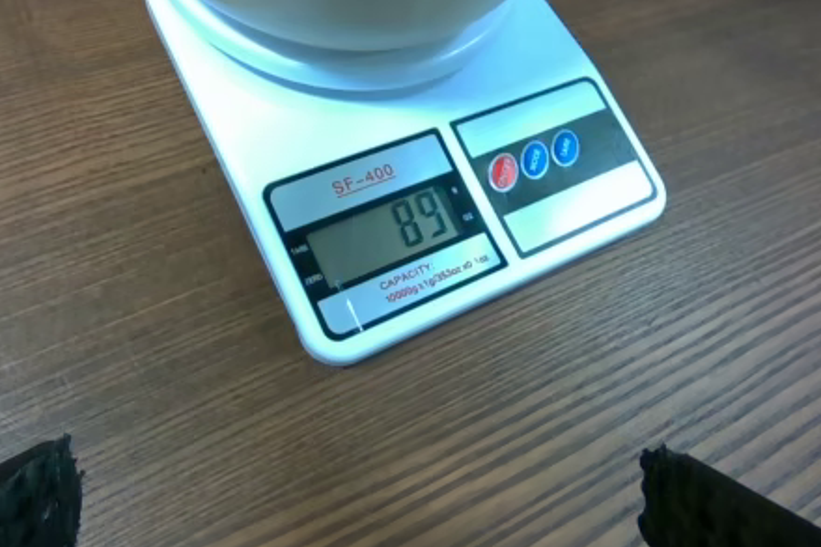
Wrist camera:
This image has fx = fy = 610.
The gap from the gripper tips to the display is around one hundred sixteen millimetres.
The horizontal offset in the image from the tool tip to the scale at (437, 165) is twenty-three millimetres to the right.
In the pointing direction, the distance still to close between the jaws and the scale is one hundred thirty-seven millimetres.
